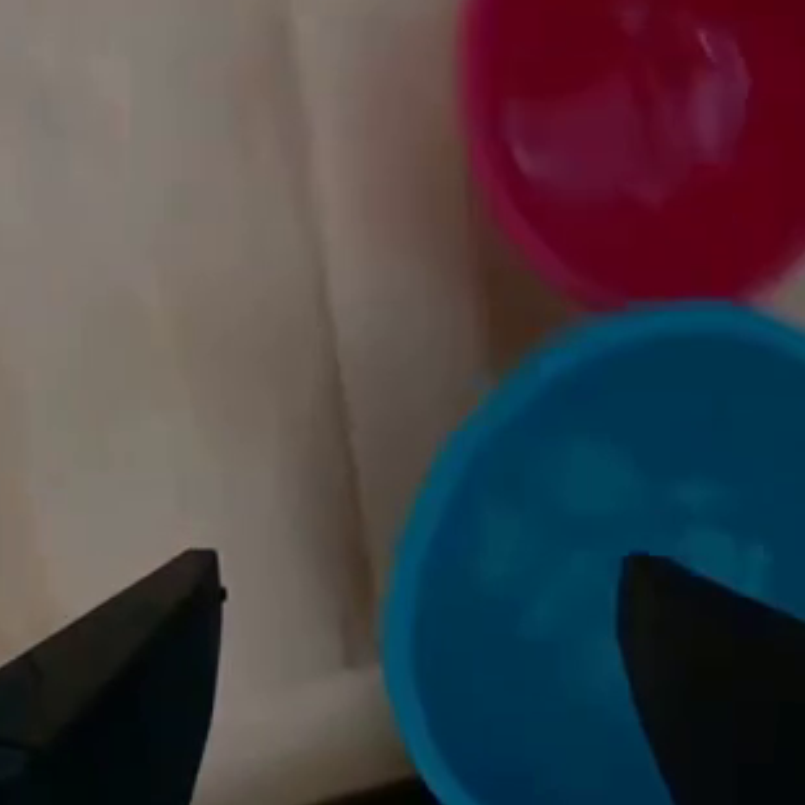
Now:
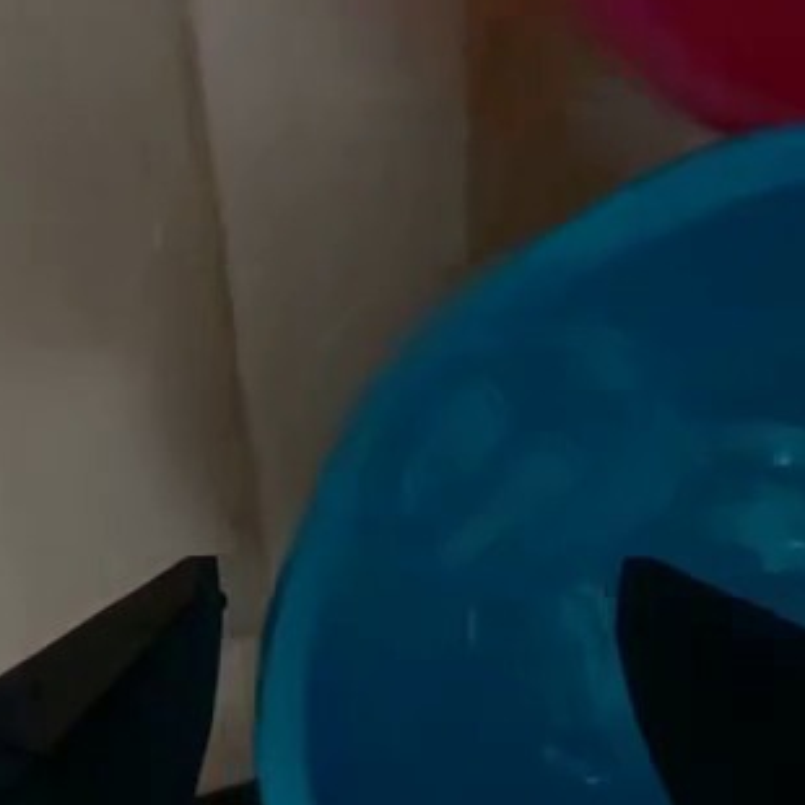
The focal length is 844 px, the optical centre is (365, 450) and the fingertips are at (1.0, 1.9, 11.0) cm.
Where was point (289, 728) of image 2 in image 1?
[409, 694]
